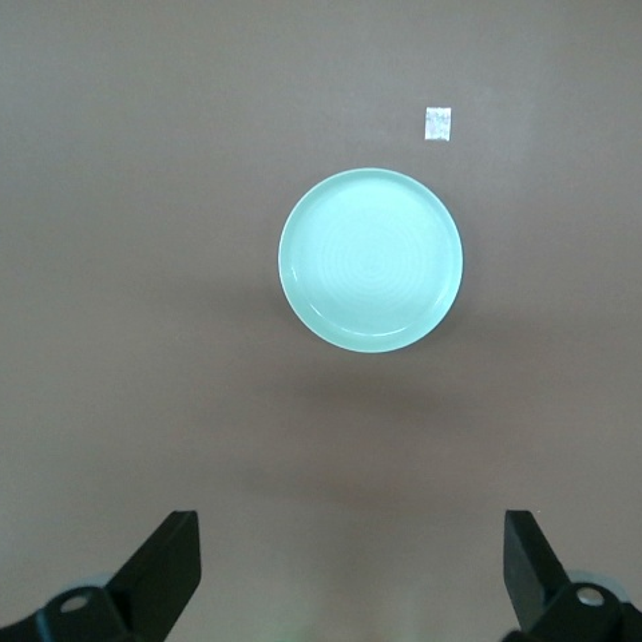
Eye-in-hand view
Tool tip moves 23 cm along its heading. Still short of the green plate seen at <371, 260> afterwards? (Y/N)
Y
